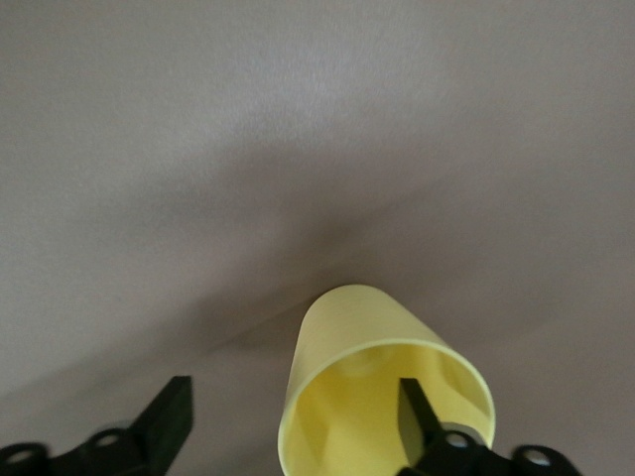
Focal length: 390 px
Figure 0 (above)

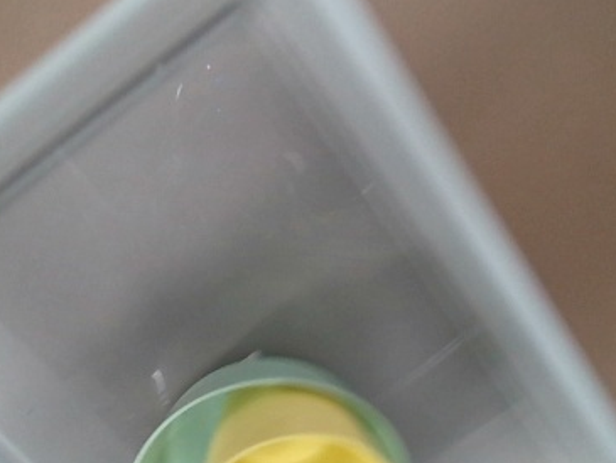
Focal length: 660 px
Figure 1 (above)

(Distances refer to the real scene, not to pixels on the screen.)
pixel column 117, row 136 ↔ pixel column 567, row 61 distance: 19.3 cm
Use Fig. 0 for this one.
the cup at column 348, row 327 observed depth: 14.4 cm
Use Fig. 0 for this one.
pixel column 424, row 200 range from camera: 19.8 cm
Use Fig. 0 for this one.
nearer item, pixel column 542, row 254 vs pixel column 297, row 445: pixel column 297, row 445
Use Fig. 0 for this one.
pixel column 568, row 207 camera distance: 20.6 cm
